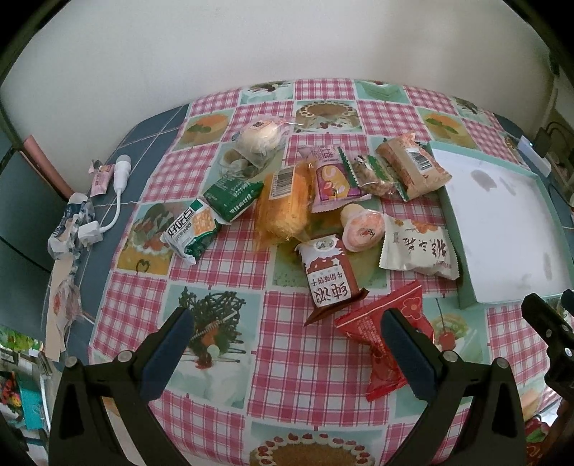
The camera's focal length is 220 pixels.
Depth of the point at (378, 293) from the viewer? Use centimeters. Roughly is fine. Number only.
19
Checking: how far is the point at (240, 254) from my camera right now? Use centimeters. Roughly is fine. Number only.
24
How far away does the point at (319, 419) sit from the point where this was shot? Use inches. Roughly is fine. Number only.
6
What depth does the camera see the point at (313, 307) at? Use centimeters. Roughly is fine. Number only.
20
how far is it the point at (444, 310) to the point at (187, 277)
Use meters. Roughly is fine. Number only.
0.28
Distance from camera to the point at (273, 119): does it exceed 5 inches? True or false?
True
